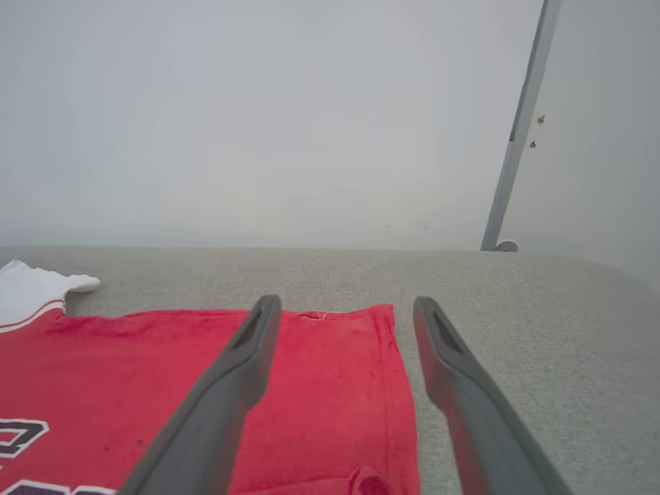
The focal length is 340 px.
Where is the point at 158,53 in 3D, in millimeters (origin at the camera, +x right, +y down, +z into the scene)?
(-224, -253, 445)

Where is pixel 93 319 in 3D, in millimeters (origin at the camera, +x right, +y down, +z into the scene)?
(-197, 60, 285)

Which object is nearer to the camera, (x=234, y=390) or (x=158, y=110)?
(x=234, y=390)

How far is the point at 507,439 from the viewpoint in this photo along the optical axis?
62 mm

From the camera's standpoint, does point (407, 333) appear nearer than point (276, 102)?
Yes

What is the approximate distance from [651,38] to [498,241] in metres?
0.357

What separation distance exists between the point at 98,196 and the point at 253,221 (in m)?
0.254

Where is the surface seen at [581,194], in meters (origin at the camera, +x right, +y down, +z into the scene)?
(0.424, -0.090, 0.552)

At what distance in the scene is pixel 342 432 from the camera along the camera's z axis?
19.8cm

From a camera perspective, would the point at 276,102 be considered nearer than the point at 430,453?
No

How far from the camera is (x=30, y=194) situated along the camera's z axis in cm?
56.2

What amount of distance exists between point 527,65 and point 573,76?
0.088 meters

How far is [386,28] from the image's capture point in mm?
421

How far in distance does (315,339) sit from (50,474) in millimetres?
170

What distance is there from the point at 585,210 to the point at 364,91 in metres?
0.435

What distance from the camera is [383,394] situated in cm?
21.7

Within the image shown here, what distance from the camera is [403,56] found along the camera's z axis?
0.437 metres

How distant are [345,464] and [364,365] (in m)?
0.065

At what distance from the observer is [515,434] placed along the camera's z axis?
6.3 cm

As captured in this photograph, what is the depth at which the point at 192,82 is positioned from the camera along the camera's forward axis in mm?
467

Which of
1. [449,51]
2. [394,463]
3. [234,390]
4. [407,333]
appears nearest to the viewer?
[234,390]

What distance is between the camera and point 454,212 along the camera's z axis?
552mm

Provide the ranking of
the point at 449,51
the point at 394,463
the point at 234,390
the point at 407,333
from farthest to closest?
the point at 449,51 → the point at 407,333 → the point at 394,463 → the point at 234,390
